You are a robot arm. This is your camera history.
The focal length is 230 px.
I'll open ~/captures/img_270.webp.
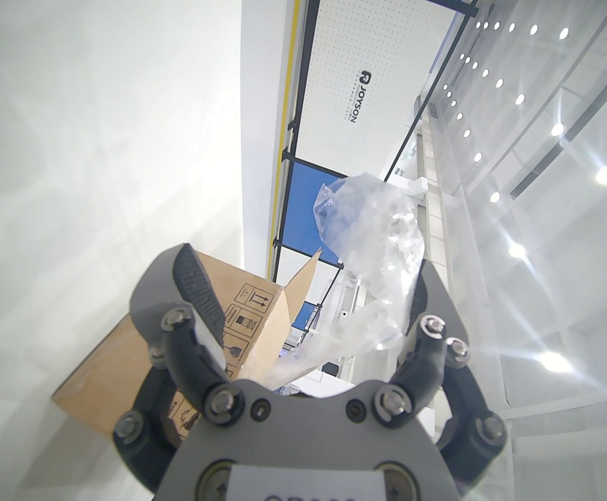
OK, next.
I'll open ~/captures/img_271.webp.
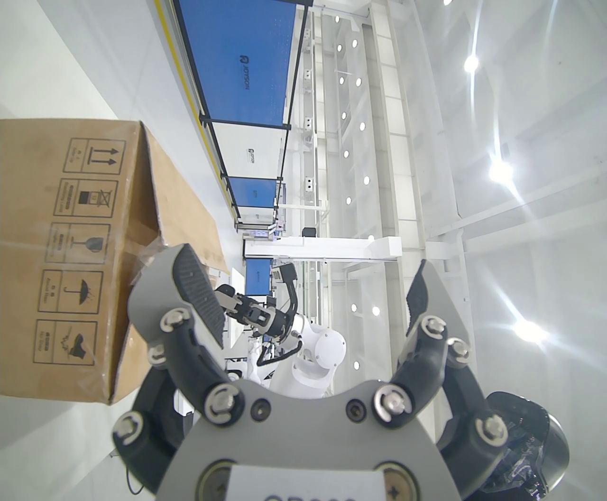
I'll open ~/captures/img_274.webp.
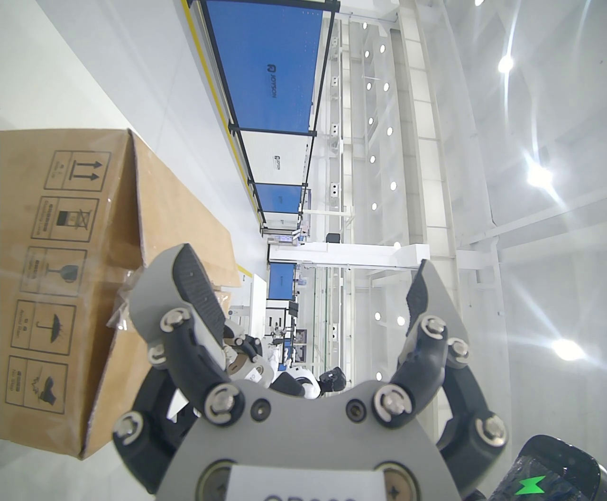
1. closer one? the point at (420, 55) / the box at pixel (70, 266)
the box at pixel (70, 266)
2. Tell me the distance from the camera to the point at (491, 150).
3.84m
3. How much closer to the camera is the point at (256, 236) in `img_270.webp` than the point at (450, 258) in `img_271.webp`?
1.77m
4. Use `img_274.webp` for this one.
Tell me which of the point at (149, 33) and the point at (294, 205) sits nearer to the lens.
the point at (149, 33)
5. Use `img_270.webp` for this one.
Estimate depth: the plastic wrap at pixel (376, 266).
0.11m
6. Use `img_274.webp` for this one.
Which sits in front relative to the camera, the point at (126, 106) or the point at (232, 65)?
the point at (126, 106)
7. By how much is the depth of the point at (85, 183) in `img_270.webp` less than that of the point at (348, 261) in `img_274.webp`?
5.53m
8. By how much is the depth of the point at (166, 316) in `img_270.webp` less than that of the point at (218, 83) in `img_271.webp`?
2.34m
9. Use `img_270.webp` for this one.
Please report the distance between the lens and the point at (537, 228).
3.99m
